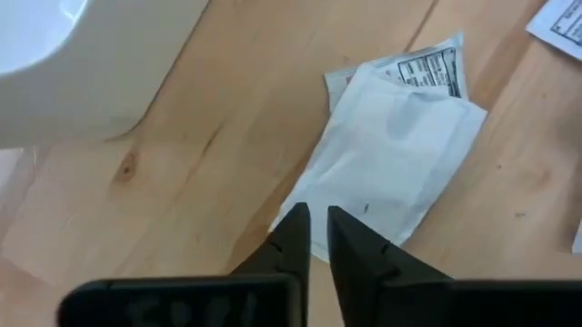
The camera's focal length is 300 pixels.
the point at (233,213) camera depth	140 millimeters
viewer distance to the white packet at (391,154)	129 millimeters
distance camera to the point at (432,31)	129 millimeters
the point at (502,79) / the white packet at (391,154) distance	60 millimeters
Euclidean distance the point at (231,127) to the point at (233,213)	40 millimeters
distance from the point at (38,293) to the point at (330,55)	183 millimeters
